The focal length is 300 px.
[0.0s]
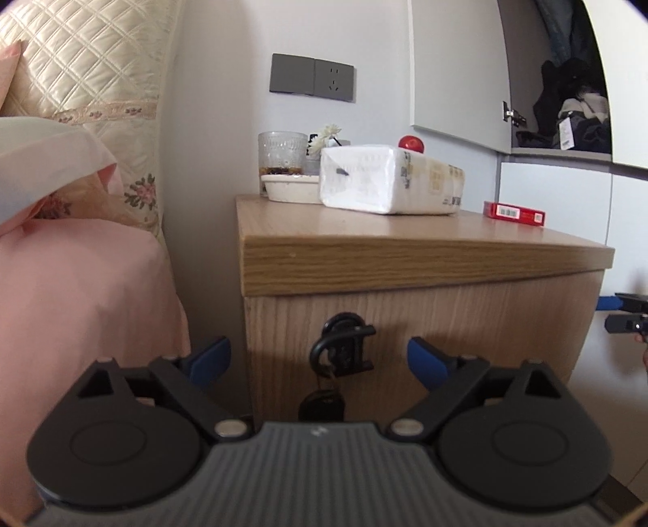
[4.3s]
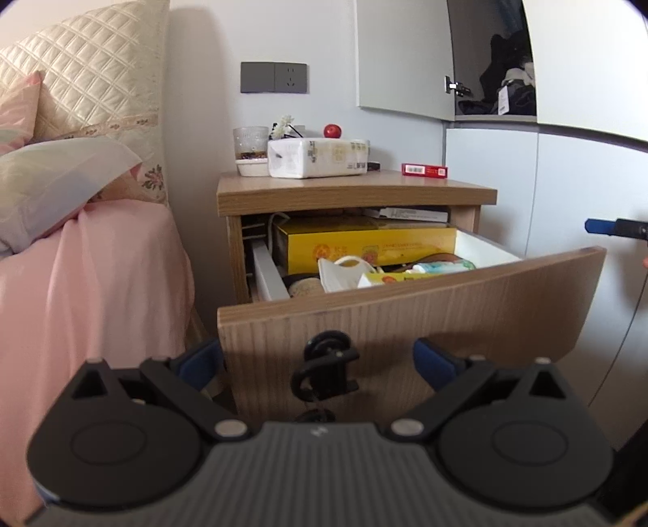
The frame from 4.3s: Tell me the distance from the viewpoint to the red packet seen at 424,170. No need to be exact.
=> 50 cm
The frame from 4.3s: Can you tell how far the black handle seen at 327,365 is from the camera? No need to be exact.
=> 13 cm
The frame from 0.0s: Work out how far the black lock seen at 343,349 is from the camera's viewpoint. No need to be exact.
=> 13 cm
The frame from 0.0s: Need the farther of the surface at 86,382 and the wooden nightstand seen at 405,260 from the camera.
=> the wooden nightstand seen at 405,260
